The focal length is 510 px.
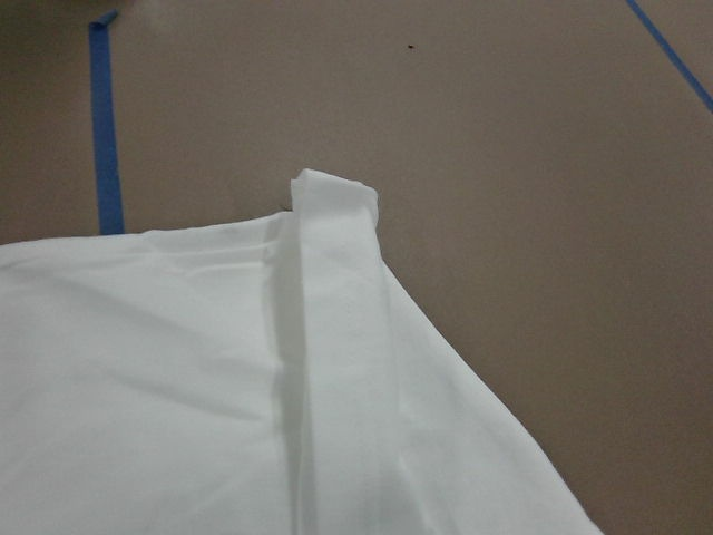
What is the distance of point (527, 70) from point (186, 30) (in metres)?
0.220

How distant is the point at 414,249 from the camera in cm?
25.5

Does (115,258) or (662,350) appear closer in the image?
(115,258)

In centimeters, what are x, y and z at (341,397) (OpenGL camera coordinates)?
(-0.7, -5.2, -20.5)

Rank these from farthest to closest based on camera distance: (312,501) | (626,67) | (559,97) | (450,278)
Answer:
(626,67)
(559,97)
(450,278)
(312,501)

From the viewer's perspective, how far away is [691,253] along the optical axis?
0.290m

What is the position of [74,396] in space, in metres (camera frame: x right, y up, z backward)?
(-0.105, -0.048, -0.190)

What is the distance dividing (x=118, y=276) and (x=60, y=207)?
1.79 inches

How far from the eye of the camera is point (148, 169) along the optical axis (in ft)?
0.813

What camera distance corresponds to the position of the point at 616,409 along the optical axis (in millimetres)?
231

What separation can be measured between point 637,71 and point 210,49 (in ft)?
0.982

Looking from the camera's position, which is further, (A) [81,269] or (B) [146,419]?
(A) [81,269]

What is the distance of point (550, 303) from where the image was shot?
254mm

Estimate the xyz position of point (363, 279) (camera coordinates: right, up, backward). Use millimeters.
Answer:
(3, -6, -235)

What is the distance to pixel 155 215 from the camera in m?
0.236

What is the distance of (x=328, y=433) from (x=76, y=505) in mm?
88

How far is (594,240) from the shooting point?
0.924 feet

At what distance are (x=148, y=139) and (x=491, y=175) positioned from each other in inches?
7.24

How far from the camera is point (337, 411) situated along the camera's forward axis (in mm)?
202

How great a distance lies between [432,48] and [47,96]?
0.229m

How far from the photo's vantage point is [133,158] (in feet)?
0.819

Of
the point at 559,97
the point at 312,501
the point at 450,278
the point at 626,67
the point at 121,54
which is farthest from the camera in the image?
the point at 626,67

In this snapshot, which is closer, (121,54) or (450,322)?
(450,322)
